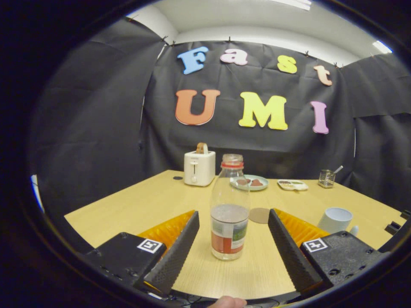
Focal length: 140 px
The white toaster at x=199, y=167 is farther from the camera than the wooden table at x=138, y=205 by 0.213 meters.
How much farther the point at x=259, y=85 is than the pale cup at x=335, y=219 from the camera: 0.736 meters.
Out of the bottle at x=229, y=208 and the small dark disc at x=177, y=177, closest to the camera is the bottle.
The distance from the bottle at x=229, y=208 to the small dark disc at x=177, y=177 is 0.604 meters.
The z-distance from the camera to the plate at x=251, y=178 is 0.753 meters.
